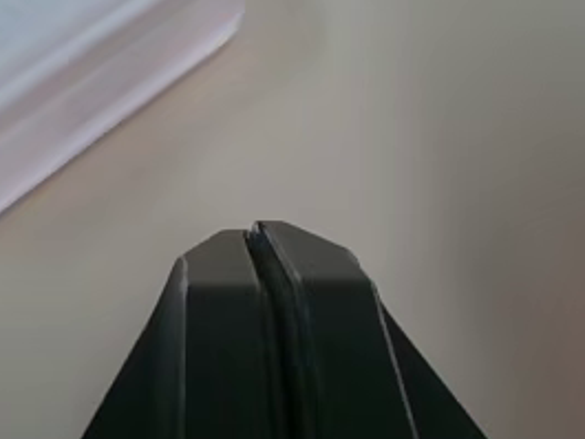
How far from the camera would you say point (x=142, y=376) is?
Answer:
About 2.7 inches
Which is farther out, point (x=146, y=126) or point (x=126, y=34)?
Answer:
Point (x=146, y=126)
For this image, determine the depth of point (x=164, y=95).
Answer:
About 5.7 inches
How far from the camera would you say point (x=360, y=431) is?
Answer:
About 2.4 inches
Are the camera and point (x=23, y=47) separated by more than 2 inches? Answer yes or no.
Answer:
Yes
what depth is point (x=241, y=336) at
Answer:
About 2.7 inches
dist point (x=126, y=34) to point (x=142, y=376)?
Answer:
About 2.6 inches
Kindly provide the distance between point (x=146, y=126) and point (x=241, y=336).
Answer:
About 3.2 inches
